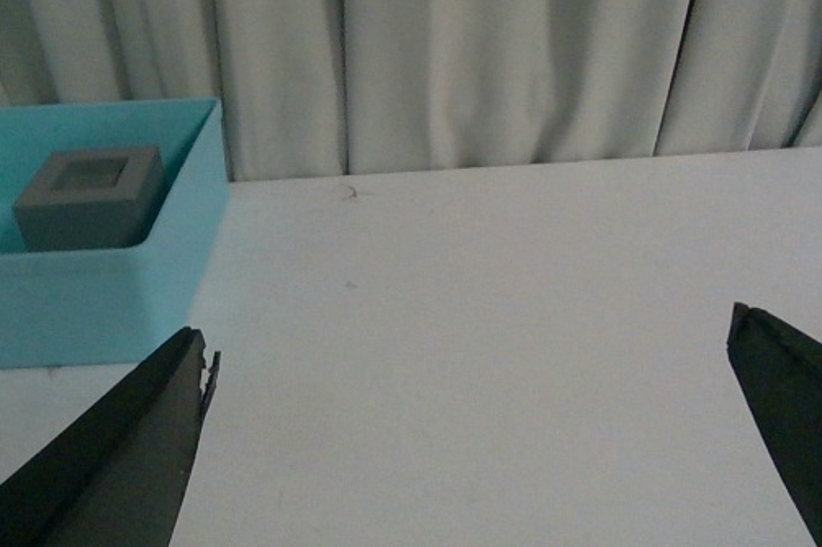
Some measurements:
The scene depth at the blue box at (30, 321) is 42.8 cm.
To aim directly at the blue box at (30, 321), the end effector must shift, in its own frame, down.
